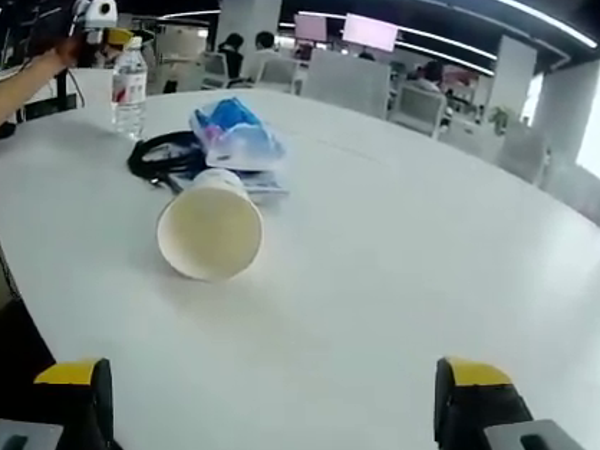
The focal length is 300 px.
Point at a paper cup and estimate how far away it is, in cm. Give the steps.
Location: (208, 229)
Edges: (179, 194), (246, 266)
Size in the image = sqrt((246 - 179)^2 + (266 - 194)^2) = 98 px
Physical size: about 7.0 cm
Depth = focal length * physical size / size in the image = 300 * 7.0 / 98 = 21.4 cm
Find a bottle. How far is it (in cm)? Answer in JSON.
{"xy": [129, 71], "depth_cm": 41.8}
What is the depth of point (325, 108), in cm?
105.6
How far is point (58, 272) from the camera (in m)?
0.21
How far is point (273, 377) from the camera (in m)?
0.17
